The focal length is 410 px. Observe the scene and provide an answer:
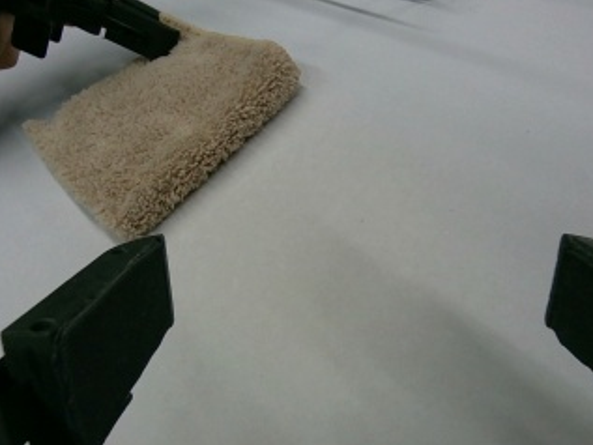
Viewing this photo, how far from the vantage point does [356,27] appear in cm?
24.7

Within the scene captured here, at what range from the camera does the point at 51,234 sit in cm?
21.9

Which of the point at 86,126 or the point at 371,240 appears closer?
the point at 371,240

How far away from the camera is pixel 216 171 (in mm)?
210

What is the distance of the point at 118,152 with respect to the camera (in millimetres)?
215

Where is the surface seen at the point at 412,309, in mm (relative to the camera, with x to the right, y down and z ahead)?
(41, 31, 141)

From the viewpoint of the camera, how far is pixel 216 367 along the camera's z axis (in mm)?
151

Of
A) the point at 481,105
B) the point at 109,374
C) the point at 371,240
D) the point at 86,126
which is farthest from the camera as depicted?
the point at 86,126

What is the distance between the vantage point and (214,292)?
0.170 meters

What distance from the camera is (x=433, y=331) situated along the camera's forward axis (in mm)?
135

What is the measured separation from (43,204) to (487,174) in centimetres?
23.1

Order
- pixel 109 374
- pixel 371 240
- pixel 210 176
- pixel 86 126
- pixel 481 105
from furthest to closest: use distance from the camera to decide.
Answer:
pixel 86 126 → pixel 210 176 → pixel 481 105 → pixel 371 240 → pixel 109 374

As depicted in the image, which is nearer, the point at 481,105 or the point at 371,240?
the point at 371,240

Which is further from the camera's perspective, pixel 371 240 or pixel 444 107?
pixel 444 107

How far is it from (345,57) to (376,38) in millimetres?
23

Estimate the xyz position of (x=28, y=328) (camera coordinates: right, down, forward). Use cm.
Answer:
(-3.8, 1.5, 6.0)

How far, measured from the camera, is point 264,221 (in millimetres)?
183

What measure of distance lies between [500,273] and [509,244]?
0.042 ft

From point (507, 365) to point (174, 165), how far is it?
15.9 cm

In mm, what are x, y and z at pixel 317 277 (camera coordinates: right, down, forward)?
(8, 22, 160)

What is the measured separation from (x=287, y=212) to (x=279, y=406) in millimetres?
81

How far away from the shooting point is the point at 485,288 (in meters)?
0.138

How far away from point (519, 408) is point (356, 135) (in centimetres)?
13.1
